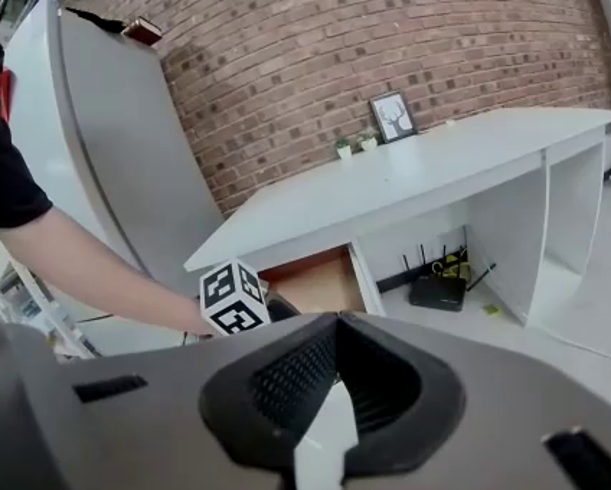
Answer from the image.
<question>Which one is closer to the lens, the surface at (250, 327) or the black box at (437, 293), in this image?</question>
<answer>The closer one is the surface at (250, 327).</answer>
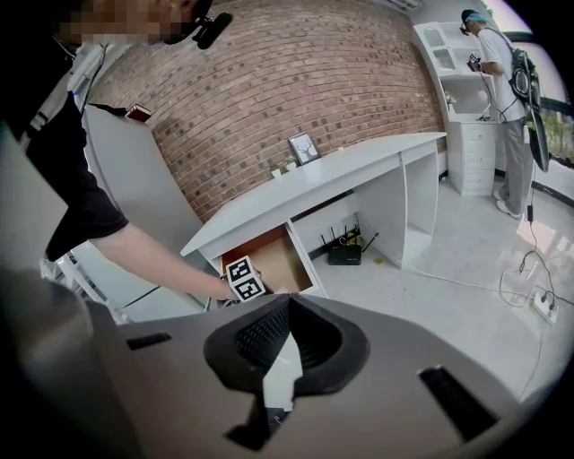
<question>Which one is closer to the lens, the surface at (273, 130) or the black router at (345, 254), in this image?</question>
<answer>The closer one is the surface at (273, 130).</answer>
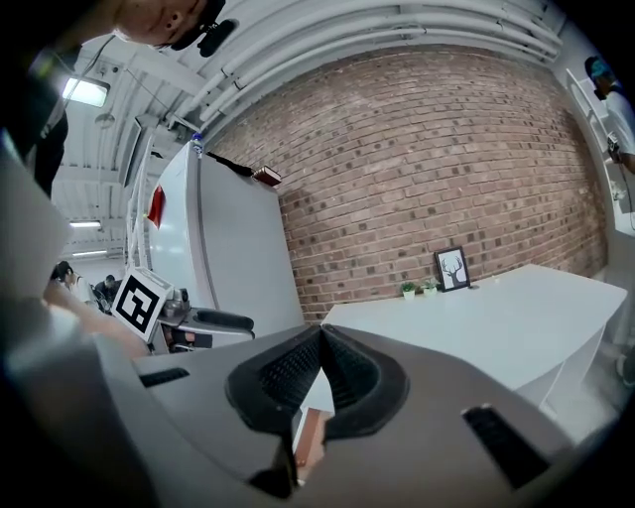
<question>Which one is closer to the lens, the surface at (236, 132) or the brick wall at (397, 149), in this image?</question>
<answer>The closer one is the brick wall at (397, 149).</answer>
